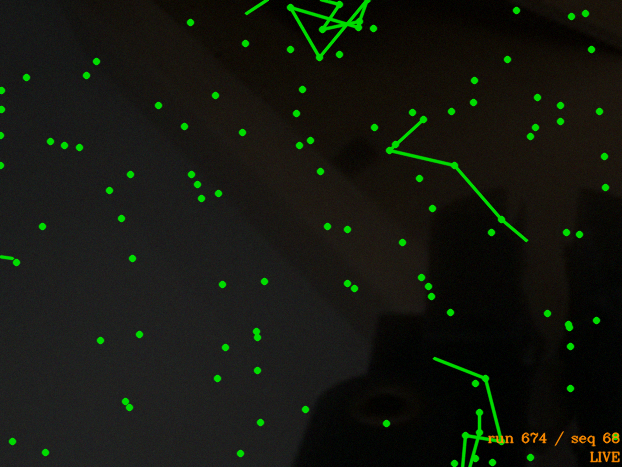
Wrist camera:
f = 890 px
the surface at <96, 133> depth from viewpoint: 7 inches
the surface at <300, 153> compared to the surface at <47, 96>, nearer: the surface at <300, 153>
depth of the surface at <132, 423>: 6 inches
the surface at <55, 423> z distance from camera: 6 inches
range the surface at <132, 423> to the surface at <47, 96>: 3 inches
